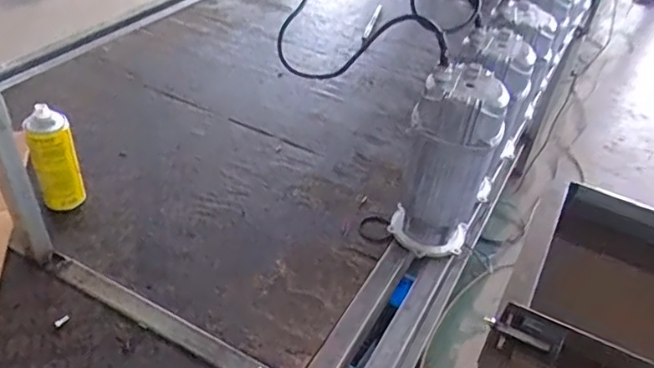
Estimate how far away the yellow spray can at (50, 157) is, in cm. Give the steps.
Endpoints: (40, 102), (67, 211)
True span ~ 18.3 cm
Span in the image = sqrt((67 - 40)**2 + (211 - 102)**2) = 112 px
Focal length ~ 570 px
Distance = focal length * true span / span in the image = 570 * 18.3 / 112 = 93.1 cm
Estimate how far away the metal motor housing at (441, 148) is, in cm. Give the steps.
Endpoints: (478, 63), (414, 252)
True span ~ 31.8 cm
Span in the image = sqrt((478 - 414)**2 + (252 - 63)**2) = 200 px
Distance = focal length * true span / span in the image = 570 * 31.8 / 200 = 90.6 cm
